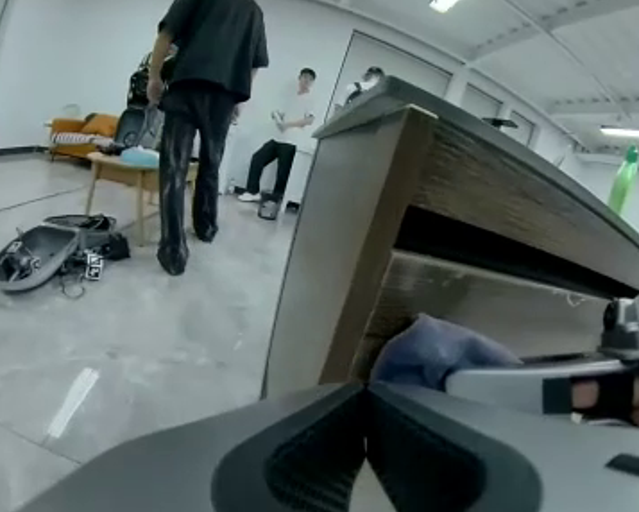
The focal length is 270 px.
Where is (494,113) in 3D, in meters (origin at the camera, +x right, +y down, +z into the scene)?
(2.704, -2.274, 3.417)

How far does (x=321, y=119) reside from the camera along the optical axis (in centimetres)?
330.1

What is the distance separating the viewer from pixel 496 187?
0.152 metres

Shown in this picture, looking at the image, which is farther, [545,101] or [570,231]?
[545,101]

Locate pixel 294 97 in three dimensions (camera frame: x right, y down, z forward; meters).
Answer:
(-0.356, -2.007, 3.163)

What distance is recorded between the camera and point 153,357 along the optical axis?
2.634ft

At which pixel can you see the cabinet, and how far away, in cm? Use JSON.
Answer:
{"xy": [369, 244], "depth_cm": 15.5}

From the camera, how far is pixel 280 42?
9.497 ft

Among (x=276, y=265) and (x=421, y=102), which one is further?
(x=276, y=265)

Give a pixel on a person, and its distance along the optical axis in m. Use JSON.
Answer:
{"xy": [204, 99], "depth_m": 1.205}

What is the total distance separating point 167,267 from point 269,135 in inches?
100.24

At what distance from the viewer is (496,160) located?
14.6 centimetres

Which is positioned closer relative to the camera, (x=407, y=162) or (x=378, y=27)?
(x=407, y=162)

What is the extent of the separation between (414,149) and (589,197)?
19.0 cm

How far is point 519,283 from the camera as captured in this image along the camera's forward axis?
0.188 metres

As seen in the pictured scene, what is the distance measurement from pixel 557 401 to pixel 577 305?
209 millimetres

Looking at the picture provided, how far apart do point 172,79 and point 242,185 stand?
2.360 m

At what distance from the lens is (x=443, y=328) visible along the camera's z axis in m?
0.163

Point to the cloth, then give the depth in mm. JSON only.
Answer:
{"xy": [426, 351], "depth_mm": 152}

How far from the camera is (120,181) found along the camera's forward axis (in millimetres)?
1361
